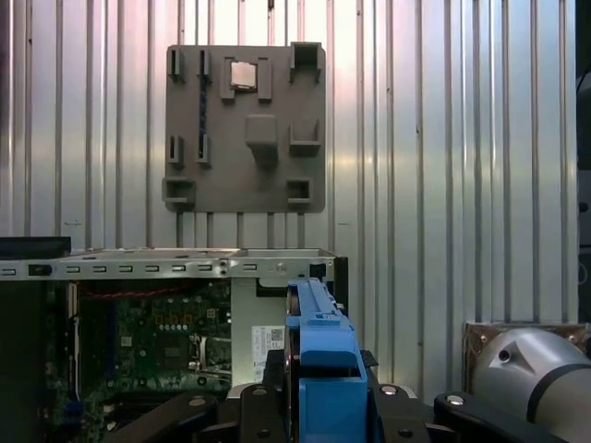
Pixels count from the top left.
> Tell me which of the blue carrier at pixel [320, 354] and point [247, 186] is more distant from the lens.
Point [247, 186]
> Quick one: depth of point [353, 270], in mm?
Roughly 484 mm
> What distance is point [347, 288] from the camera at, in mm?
Roughly 312 mm
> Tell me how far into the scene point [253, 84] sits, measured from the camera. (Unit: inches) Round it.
Roughly 18 in
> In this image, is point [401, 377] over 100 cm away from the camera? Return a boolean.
False
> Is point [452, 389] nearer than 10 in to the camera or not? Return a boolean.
False
